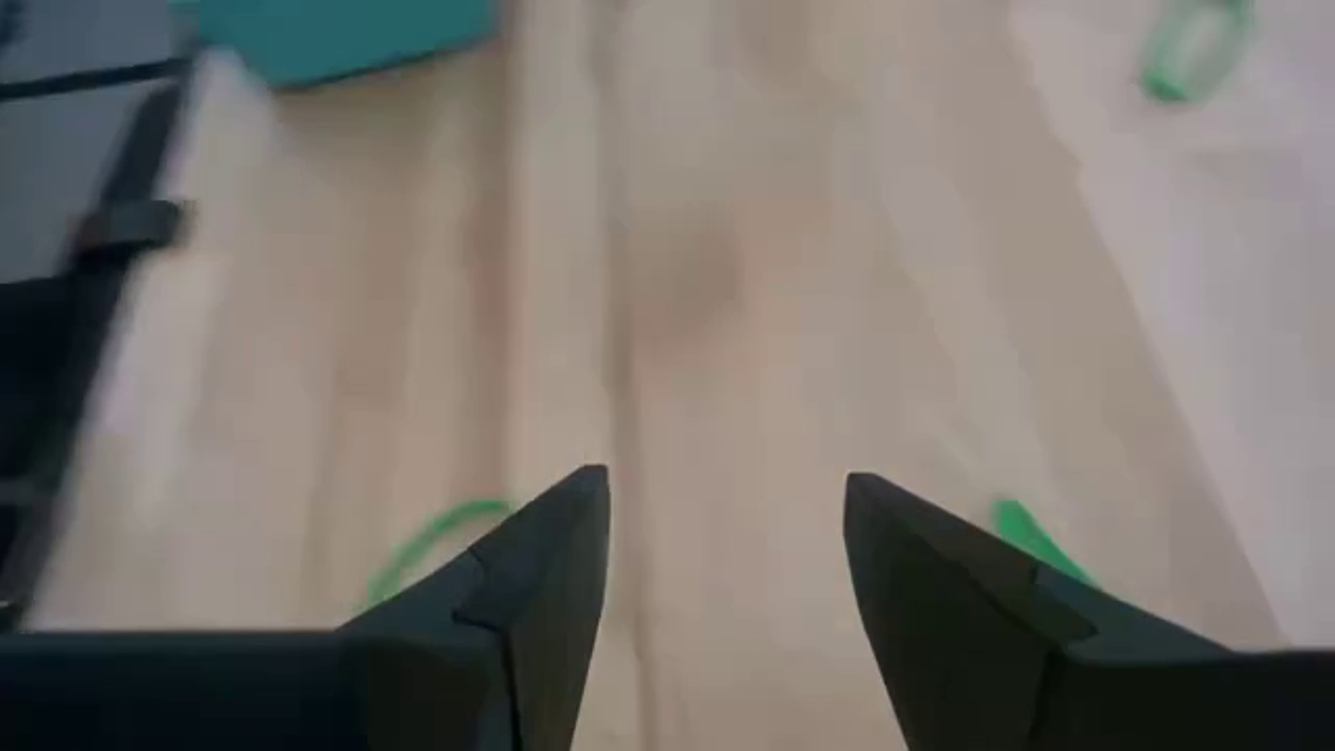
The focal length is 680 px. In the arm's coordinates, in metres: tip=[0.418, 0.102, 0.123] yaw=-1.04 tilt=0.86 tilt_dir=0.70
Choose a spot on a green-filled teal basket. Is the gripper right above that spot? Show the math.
Green-filled teal basket: pixel (307, 42)
Going straight down, the gripper lands at: (774, 610)
Gap right in the picture ≈ -0.205 m
Gap up in the picture ≈ 0.261 m
Picture right, in the arm's axes = (cos(yaw), sin(yaw)) = (cos(-1.04), sin(-1.04)) = (0.506, -0.862)
Picture up, in the arm's axes = (-sin(yaw), cos(yaw)) = (0.862, 0.506)
Move = gap right × picture right + gap up × picture up = -0.205 × (0.506, -0.862) + 0.261 × (0.862, 0.506) = (0.121, 0.309) m
Goal = tip + move = (0.418, 0.102) + (0.121, 0.309) = (0.539, 0.411) m
Length of the move = √(0.121² + 0.309²) = 0.332 m
Lined up (within 0.02 m)? 0.332 ≥ 0.02, so no
